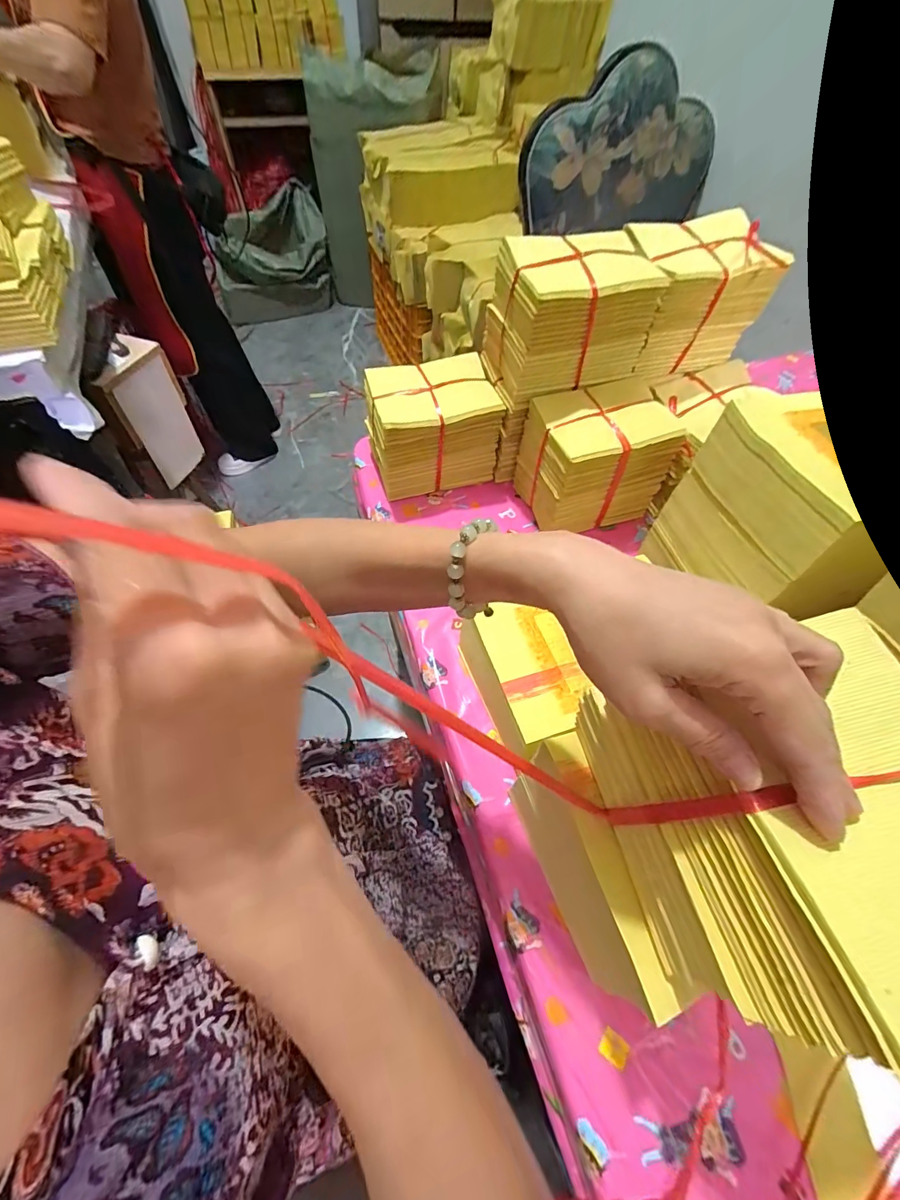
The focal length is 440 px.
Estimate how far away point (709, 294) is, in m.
0.506
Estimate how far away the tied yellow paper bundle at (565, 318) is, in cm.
53.4
